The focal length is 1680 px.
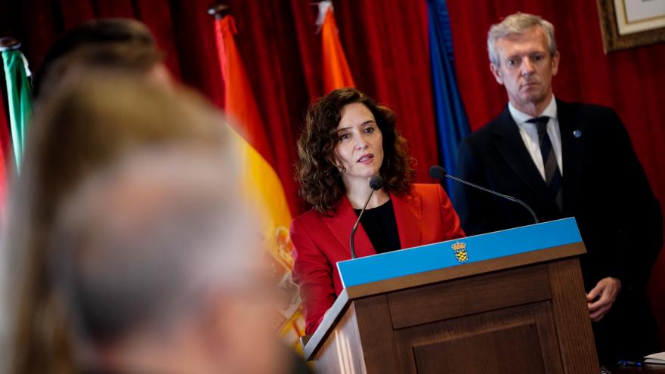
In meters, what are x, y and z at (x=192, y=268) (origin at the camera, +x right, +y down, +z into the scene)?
(-0.07, 0.04, 0.79)

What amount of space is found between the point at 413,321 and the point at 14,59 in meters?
4.22

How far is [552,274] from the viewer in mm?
4902

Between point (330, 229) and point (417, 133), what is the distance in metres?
3.13

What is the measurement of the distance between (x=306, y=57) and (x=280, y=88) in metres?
0.23

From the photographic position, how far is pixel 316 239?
670cm

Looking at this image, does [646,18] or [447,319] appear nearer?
[447,319]

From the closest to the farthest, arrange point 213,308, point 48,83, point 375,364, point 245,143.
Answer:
point 213,308
point 48,83
point 375,364
point 245,143

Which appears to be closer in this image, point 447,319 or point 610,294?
point 447,319

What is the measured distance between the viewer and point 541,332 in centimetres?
482

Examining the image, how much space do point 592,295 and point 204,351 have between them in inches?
236

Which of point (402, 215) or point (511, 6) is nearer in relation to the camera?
point (402, 215)

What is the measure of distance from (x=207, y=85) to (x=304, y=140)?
2366 millimetres

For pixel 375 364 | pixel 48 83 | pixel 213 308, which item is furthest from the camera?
pixel 375 364

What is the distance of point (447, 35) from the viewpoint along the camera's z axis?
9891 millimetres

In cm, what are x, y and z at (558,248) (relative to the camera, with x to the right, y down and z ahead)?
(66, 18, 491)

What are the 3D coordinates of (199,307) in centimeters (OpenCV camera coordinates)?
(-6, 6, 80)

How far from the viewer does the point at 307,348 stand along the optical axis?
6.07 metres

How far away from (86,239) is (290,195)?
8.55 m

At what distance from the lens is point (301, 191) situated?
24.0ft

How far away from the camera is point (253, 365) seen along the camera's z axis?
815 millimetres

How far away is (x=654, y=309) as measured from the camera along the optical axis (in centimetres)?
968

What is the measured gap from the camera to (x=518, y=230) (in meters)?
4.92
